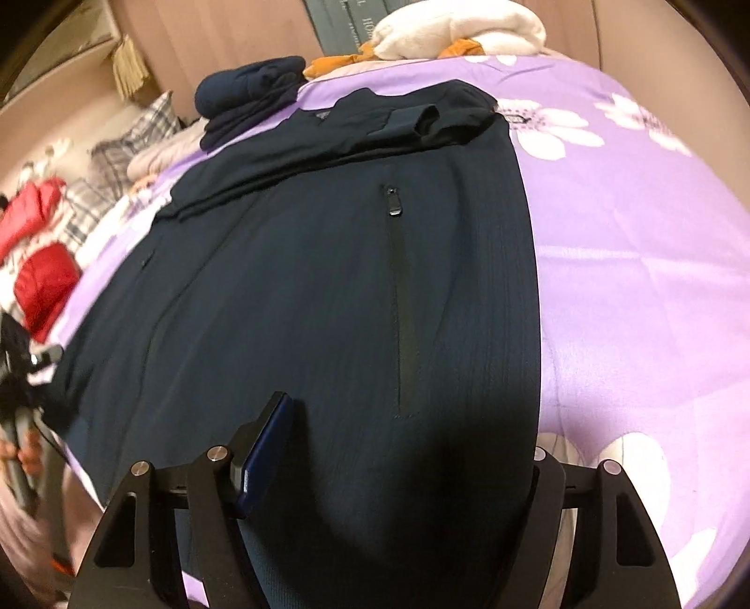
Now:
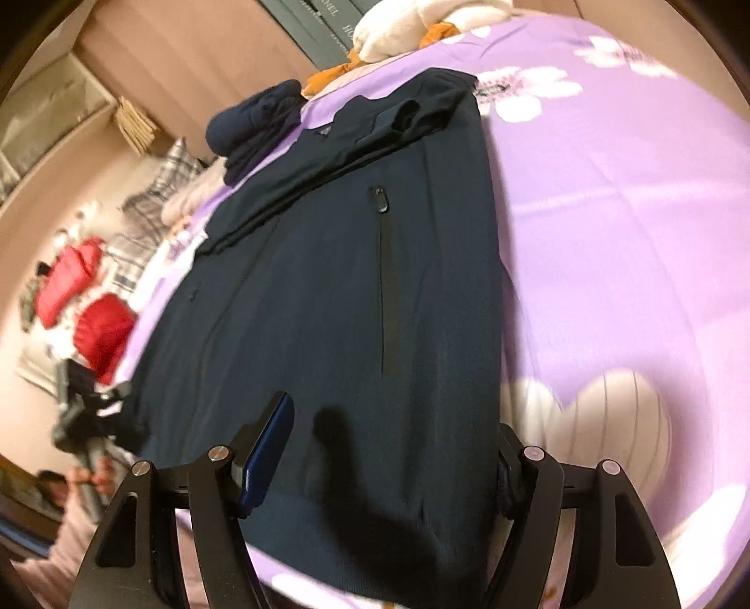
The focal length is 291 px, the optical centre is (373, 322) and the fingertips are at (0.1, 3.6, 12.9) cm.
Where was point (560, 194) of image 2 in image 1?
[584, 246]
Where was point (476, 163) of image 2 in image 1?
[511, 190]
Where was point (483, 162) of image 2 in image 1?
[519, 191]
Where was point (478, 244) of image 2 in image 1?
[517, 278]
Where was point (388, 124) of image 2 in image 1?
[409, 124]
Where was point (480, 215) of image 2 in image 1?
[517, 248]
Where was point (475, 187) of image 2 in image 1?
[510, 215]
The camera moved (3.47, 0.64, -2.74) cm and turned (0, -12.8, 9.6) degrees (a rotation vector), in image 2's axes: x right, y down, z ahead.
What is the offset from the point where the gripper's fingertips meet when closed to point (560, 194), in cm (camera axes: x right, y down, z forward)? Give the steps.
Match in image 1: (584, 246)
Lens distortion: too large to triangulate
Depth ≈ 13.2 cm
Right of the camera ≈ 10.9 cm
Down from the camera ≈ -7.5 cm
From the fingertips = (right, down, depth) - fingertips = (10.9, -7.5, 13.2) - (0.1, 3.6, 12.9) = (10.8, -11.1, 0.3) cm
Is that point where the fingertips would close? no
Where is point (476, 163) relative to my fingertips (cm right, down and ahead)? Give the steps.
Match in image 1: (511, 190)
Lens distortion: significant, but it mostly cancels in the depth
Corrected for the turn = (511, 190) rotated by (0, 12.8, -9.6) degrees = (572, 142)
Disparity in x = 572 - 476 = 96 px
Pixels from centre = 572 - 373 = 199 px
Depth = (focal length · move right - pixels from centre · move ahead) / disparity = (291 · 3.47 - 199 · (-2.74)) / 96 = (1009.77 - (-545.26)) / 96 = 1555.03 / 96 = 16.2 cm
Right of the camera ≈ 6.8 cm
Down from the camera ≈ -10.5 cm
From the fingertips = (right, down, depth) - fingertips = (6.8, -10.5, 16.2) - (0.1, 3.6, 12.9) = (6.7, -14.1, 3.3) cm
Is that point where the fingertips would close? no
